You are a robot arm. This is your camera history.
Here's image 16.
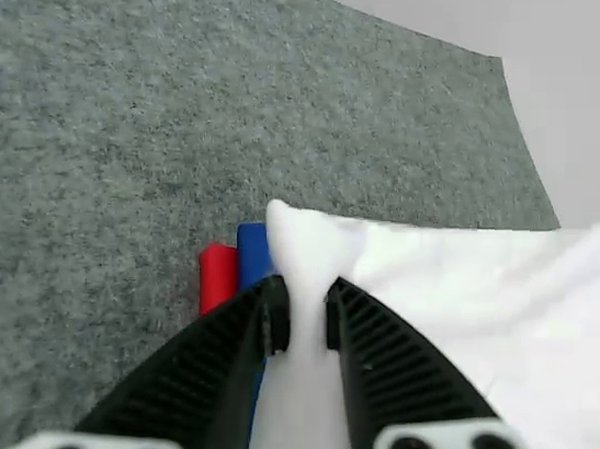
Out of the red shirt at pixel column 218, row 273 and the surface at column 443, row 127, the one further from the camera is the surface at column 443, row 127.
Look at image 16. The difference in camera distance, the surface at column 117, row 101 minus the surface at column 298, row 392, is 120 mm.
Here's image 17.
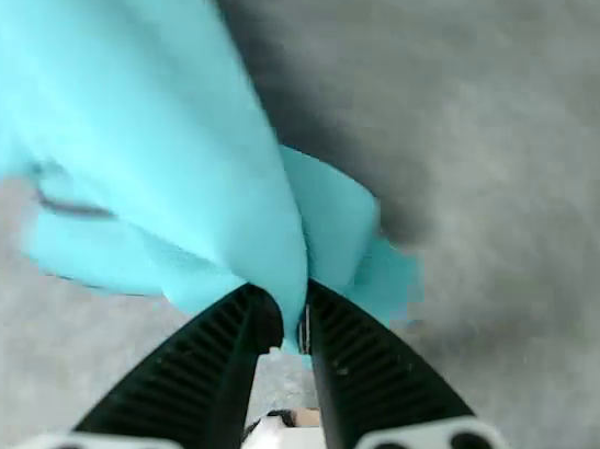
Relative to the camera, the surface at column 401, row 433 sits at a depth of 77 mm.
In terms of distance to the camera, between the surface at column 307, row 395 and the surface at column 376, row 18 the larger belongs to the surface at column 307, row 395.
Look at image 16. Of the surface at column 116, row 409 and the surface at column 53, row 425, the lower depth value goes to the surface at column 116, row 409.
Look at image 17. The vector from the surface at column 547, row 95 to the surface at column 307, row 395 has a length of 191 mm.
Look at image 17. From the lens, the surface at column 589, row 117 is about 209 mm away.
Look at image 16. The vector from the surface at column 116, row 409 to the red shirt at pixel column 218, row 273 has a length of 130 mm.
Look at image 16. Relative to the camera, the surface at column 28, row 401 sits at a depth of 179 mm.
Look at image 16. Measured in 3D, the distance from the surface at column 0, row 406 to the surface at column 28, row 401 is 8 mm.
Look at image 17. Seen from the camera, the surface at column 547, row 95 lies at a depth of 206 mm.
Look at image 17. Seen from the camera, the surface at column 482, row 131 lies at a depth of 213 mm.
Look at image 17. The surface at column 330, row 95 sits 209 mm from the camera.
